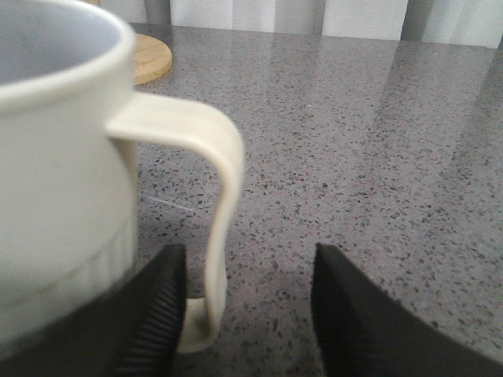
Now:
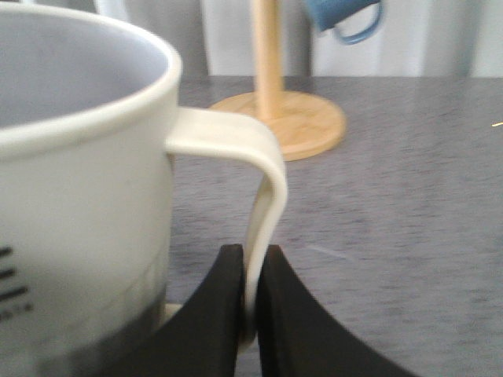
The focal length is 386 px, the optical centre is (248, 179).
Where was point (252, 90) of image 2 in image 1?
hidden
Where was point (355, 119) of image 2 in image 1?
[189, 62]
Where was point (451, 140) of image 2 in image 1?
[270, 83]
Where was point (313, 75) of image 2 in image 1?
[172, 25]
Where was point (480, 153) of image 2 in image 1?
[291, 93]
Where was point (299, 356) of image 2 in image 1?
on the gripper
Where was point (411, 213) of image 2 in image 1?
hidden
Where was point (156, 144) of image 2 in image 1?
moved
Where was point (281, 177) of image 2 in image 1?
moved
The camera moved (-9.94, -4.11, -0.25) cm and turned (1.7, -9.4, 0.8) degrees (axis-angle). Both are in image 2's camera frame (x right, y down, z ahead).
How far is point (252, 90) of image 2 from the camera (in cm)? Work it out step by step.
Match in image 1: hidden, so can't triangulate
Estimated depth ≈ 44.9 cm
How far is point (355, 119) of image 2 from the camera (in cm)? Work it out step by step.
Match in image 1: (189, 62)
Lens distortion: small
With the camera's turn undone = (189, 62) rotated by (-1.7, 9.4, -0.8) degrees = (251, 76)
Shift in x = 251 - 355 = -104 px
Pixels from centre = 251 - 248 = 3 px
Depth = (focal length × move right - pixels from centre × move ahead) / shift = (386 × (-9.94) - 3 × (-0.25)) / (-104) = (-3836.84 - (-0.75)) / (-104) = -3836.09 / (-104) = 36.9 cm
